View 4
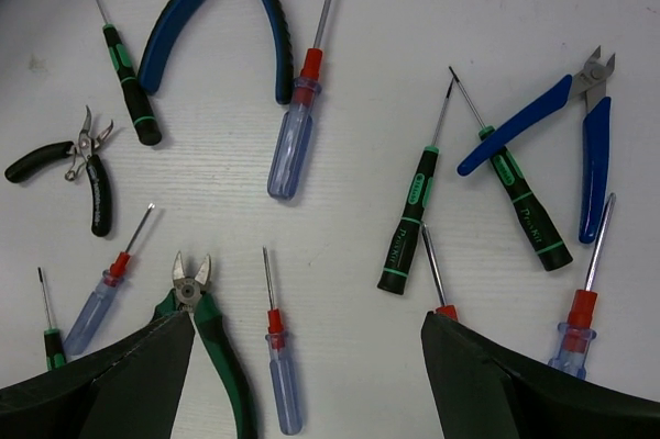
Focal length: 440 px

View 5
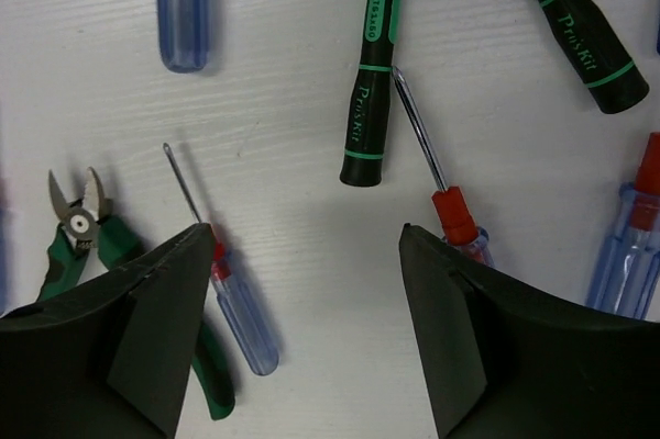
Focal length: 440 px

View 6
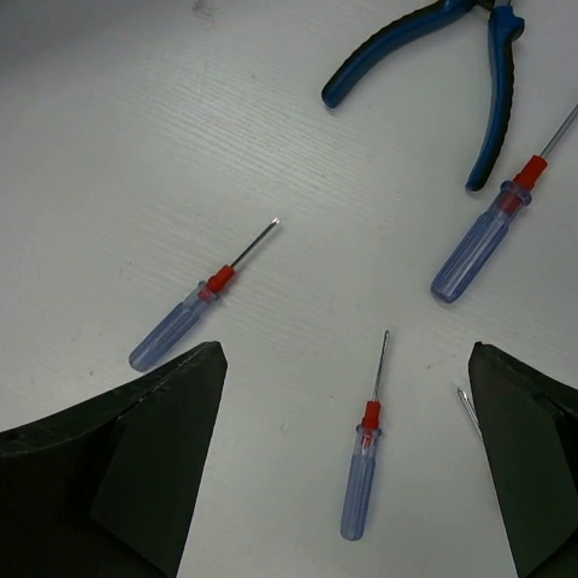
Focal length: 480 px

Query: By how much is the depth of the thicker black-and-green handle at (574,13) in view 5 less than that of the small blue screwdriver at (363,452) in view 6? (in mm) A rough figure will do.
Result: 134
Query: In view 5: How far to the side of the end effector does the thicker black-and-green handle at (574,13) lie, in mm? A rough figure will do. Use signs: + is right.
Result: 93
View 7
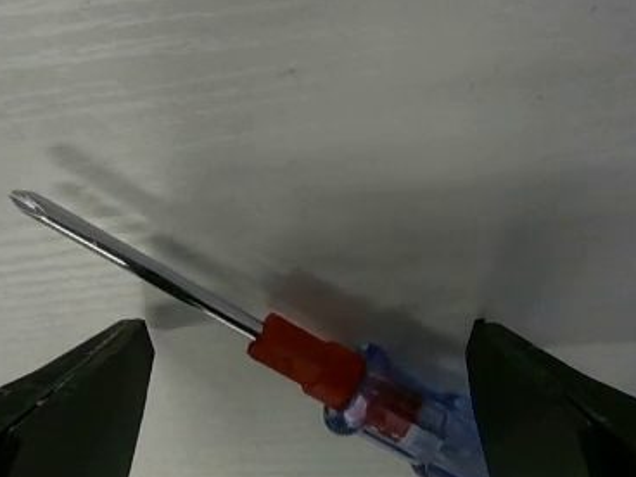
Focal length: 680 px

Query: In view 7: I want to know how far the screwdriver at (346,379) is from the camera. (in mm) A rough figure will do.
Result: 137
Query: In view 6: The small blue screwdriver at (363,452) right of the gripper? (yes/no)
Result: Yes.
